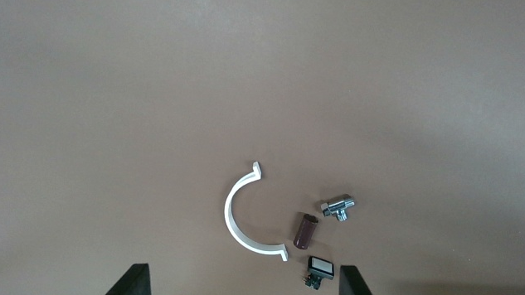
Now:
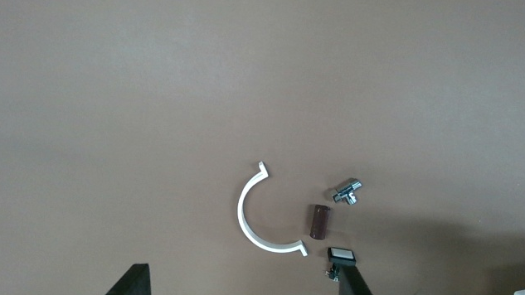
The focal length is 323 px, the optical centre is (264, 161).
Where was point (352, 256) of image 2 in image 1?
[332, 270]
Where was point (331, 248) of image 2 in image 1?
[312, 257]
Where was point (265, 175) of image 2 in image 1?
[258, 177]
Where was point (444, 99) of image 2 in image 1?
[463, 131]
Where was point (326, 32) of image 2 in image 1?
[349, 36]
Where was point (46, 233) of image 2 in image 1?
[36, 191]
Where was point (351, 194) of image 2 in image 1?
[342, 211]
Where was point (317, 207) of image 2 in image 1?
[305, 217]
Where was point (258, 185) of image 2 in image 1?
[249, 184]
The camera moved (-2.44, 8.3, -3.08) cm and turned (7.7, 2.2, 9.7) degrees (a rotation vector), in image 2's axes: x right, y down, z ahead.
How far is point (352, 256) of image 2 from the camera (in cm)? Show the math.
Match in image 1: (332, 270)
Lens distortion: small
Without the rotation = (332, 270) rotated by (-7.7, -2.2, -9.7) degrees = (344, 307)
Shift in y = 307 − 256 = 51 px
Pixels from centre = 307 − 161 = 146 px
Depth = (focal length × move down − pixels from centre × move ahead) ÷ shift = (323 × 8.3 − 146 × (-3.08)) ÷ 51 = (2680.9 − (-449.68)) ÷ 51 = 3130.58 ÷ 51 = 61.4 cm
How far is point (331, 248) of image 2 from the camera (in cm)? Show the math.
Match in image 1: (312, 257)
Lens distortion: small
Without the rotation = (312, 257) rotated by (-7.7, -2.2, -9.7) degrees = (321, 296)
Shift in y = 296 − 248 = 48 px
Pixels from centre = 296 − 161 = 135 px
Depth = (focal length × move down − pixels from centre × move ahead) ÷ shift = (323 × 8.3 − 135 × (-3.08)) ÷ 48 = (2680.9 − (-415.8)) ÷ 48 = 3096.7 ÷ 48 = 64.5 cm
